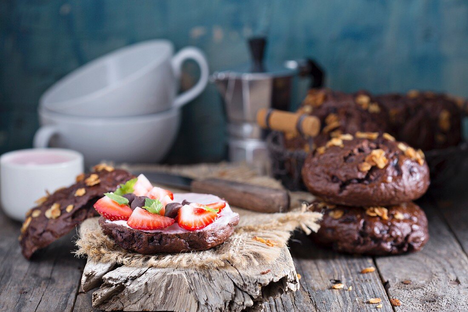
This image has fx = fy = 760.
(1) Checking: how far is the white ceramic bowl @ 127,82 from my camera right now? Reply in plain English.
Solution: The camera is separated from the white ceramic bowl @ 127,82 by 71.1cm.
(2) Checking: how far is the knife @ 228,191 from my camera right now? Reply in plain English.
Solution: The camera is separated from the knife @ 228,191 by 59.4cm.
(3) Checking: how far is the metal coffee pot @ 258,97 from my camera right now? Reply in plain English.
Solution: The camera is separated from the metal coffee pot @ 258,97 by 72.9cm.
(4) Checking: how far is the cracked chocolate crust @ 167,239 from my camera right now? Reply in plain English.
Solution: The camera is separated from the cracked chocolate crust @ 167,239 by 50.7cm.
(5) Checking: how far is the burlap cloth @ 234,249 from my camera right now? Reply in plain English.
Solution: The camera is separated from the burlap cloth @ 234,249 by 51.3cm.
